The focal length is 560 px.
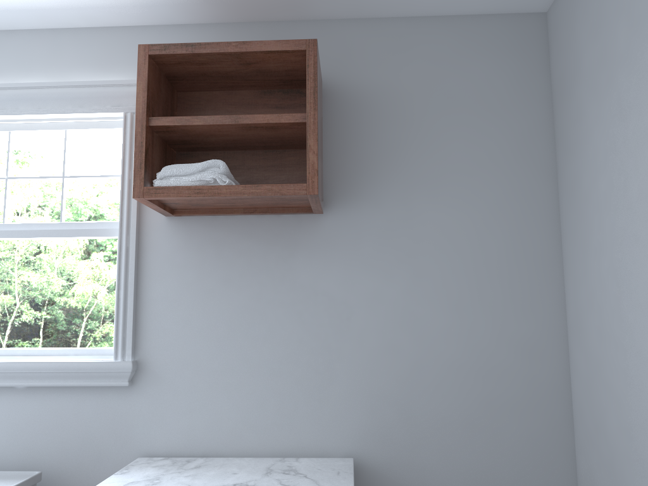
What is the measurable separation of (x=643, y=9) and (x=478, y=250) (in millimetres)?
985

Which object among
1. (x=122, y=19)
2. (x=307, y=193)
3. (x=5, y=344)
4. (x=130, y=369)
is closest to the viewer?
(x=307, y=193)

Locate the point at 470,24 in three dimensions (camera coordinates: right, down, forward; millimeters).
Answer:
(614, -916, 2350)

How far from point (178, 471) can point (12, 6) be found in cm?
193

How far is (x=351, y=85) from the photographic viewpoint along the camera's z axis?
2.34 meters

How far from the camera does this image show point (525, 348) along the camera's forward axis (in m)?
2.16

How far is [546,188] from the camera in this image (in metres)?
2.24

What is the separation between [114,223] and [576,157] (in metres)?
1.86

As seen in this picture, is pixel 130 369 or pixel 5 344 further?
pixel 5 344

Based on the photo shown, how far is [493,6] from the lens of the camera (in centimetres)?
229

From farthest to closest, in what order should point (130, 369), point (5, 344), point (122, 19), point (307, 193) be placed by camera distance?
point (5, 344) > point (122, 19) > point (130, 369) > point (307, 193)

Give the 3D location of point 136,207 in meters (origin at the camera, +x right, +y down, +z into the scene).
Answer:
(-0.76, -0.15, 2.29)

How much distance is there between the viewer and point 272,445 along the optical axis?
2162 mm

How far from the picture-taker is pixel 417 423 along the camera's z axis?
2.15 m

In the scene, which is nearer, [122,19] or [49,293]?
[122,19]

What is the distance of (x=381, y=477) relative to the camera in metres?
2.13

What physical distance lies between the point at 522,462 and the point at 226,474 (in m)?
1.10

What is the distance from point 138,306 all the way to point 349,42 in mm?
1395

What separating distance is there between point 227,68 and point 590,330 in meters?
1.63

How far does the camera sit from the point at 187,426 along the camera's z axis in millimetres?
2185

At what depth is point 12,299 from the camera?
13164 millimetres

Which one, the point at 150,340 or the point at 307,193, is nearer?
the point at 307,193

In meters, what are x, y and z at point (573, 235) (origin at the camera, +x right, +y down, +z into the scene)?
(0.93, -0.03, 2.10)
